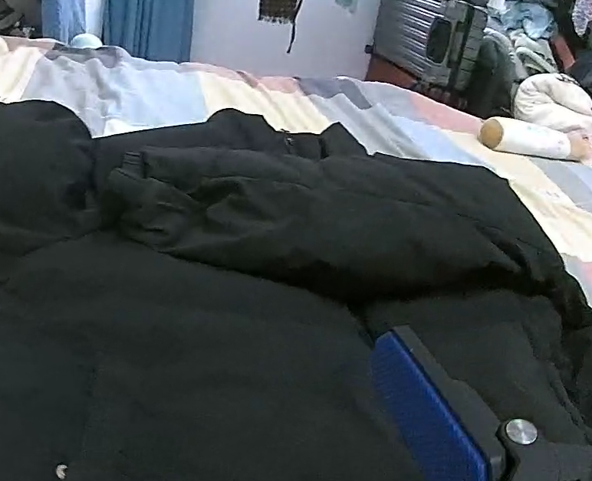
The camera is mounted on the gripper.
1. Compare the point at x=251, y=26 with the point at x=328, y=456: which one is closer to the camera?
point at x=328, y=456
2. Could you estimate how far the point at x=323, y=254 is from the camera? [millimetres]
365
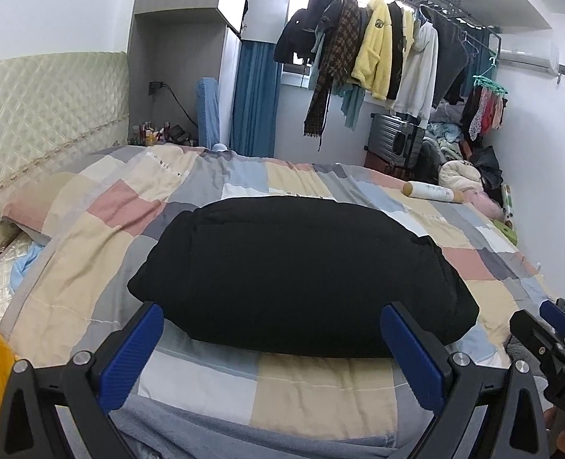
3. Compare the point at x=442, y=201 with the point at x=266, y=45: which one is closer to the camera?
point at x=442, y=201
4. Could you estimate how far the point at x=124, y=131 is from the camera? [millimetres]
1048
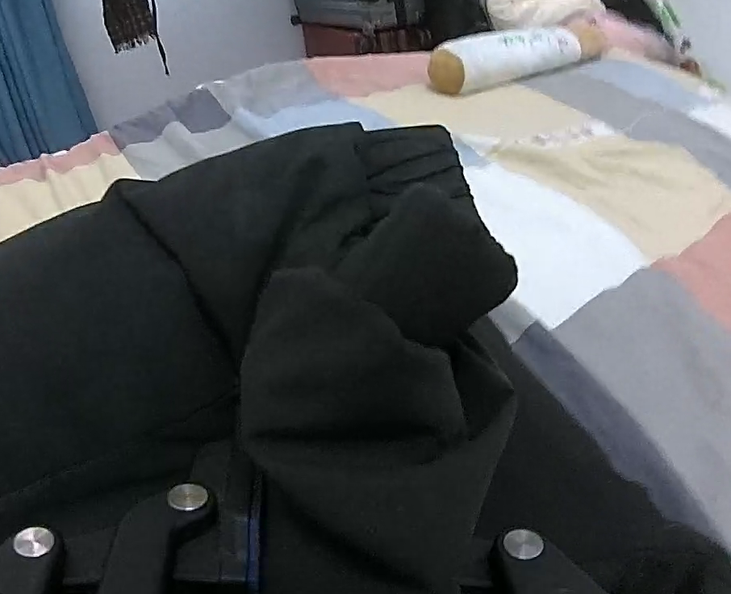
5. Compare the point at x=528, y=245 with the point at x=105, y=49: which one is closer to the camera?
point at x=528, y=245
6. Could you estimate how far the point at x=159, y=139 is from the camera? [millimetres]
534
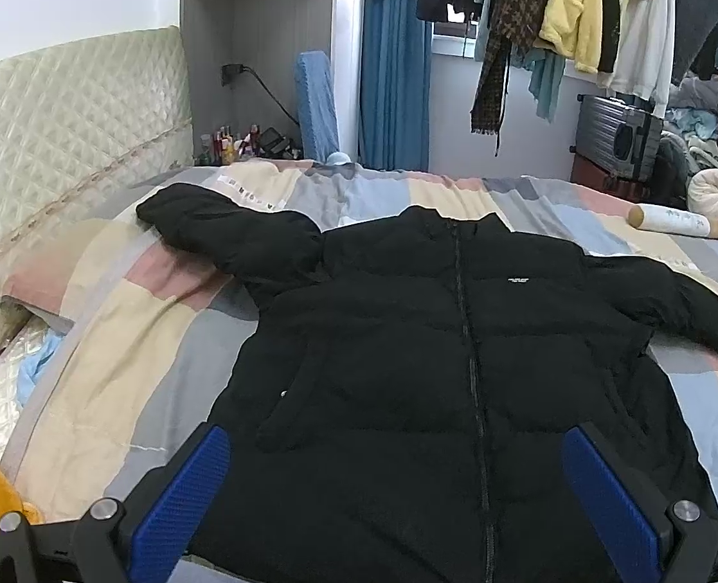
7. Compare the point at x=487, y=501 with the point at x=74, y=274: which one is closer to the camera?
point at x=487, y=501
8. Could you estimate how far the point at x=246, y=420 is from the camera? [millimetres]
379
